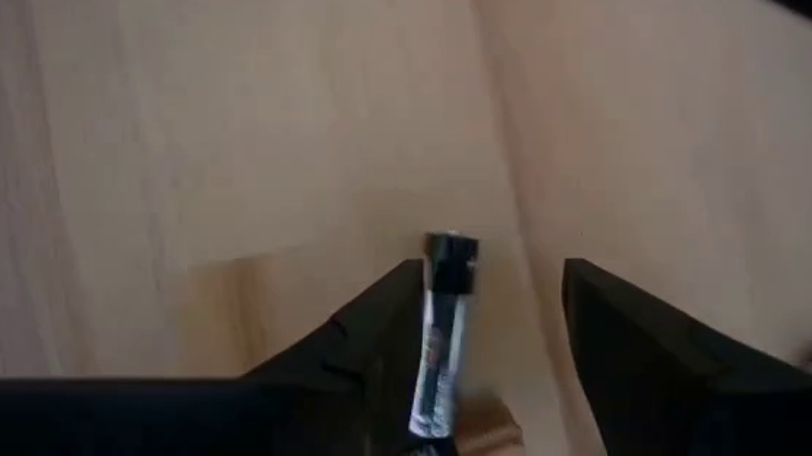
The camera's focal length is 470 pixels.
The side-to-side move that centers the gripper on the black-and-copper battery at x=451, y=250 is 0.4 inches to the left.
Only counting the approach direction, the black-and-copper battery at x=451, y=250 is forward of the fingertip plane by 0.3 inches.
